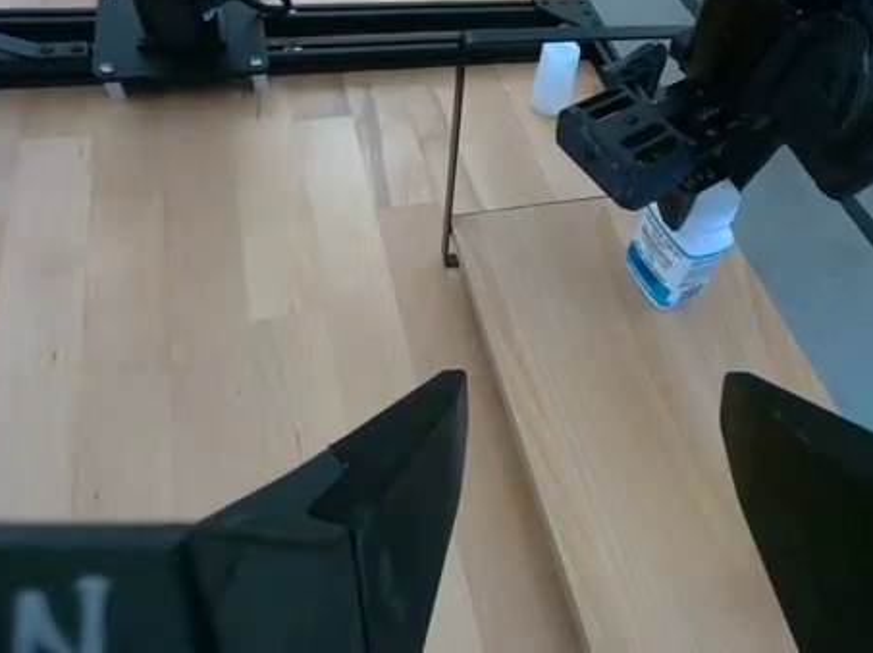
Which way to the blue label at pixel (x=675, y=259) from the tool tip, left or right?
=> right
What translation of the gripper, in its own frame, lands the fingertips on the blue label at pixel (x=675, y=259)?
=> 0.077 m right, 0.050 m down and 0.261 m forward
